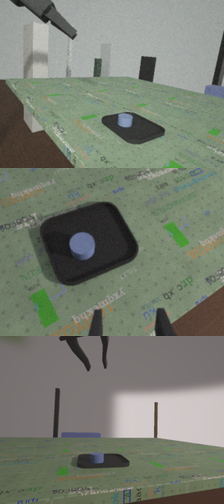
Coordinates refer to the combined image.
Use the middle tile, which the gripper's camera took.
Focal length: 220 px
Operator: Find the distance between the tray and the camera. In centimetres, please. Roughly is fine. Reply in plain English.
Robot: From the viewpoint of this photo, the tray is 45 cm away.
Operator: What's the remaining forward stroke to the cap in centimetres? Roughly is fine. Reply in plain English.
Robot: Only counting the approach direction, the cap is forward of the fingertip plane by 26 cm.
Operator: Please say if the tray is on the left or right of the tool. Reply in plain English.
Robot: Measured against the claw, the tray lies left.
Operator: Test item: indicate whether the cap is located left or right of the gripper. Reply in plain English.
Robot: From the hand's current position, the cap is to the left.
